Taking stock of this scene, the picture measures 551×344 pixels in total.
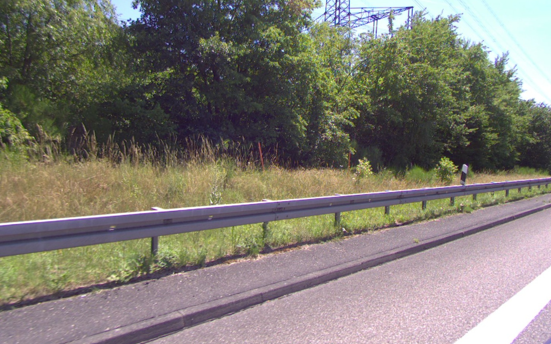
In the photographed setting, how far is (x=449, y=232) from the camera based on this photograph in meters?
8.04

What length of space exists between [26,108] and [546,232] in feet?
44.6

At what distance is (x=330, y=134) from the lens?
17876 millimetres

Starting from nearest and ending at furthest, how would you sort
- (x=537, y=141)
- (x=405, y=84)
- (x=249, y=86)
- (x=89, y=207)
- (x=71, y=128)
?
(x=89, y=207) < (x=71, y=128) < (x=249, y=86) < (x=405, y=84) < (x=537, y=141)

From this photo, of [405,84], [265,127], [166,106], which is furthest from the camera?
[405,84]

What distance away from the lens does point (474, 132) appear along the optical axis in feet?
101

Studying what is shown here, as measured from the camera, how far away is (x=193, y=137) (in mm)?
13092

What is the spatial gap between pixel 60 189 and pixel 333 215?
5637mm

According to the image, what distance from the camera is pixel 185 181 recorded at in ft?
30.0

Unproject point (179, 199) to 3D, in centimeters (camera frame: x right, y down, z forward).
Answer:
(-214, 59, 824)

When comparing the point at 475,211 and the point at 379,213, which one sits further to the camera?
the point at 475,211

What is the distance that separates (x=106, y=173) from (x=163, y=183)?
1.39 meters

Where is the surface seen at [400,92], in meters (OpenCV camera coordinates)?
(7.32, -4.53, 22.95)

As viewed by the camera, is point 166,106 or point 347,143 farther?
point 347,143

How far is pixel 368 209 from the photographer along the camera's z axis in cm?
940

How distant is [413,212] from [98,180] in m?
7.50

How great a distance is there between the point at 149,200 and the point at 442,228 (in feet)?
20.3

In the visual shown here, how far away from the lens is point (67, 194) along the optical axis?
7.19m

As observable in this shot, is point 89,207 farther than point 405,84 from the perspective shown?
No

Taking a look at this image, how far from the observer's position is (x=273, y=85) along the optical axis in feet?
50.7

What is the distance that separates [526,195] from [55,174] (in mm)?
17224

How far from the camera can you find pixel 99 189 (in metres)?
7.69

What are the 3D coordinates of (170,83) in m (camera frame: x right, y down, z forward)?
(-3.73, -3.02, 13.11)
